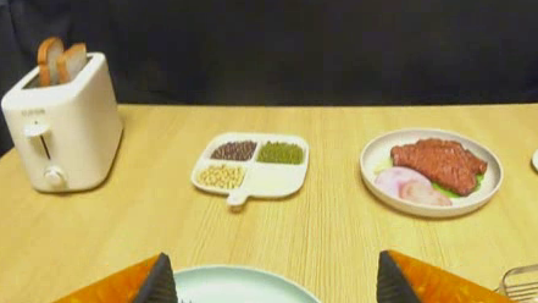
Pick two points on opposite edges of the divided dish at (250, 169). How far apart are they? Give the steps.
Actual size ≈ 15.9 cm
Opposite edges: (194, 168), (308, 168)
Apparent size = 308 − 194 = 114 px
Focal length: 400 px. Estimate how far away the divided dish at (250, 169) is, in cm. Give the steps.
Depth = focal length × actual size / apparent size = 400 × 15.9 / 114 = 55.8 cm
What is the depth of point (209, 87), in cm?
87.9
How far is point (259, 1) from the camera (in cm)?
77.8
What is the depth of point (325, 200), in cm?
49.0
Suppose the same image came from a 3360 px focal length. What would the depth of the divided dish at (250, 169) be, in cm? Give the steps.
Depth = focal length × actual size / apparent size = 3360 × 15.9 / 114 = 468.6 cm
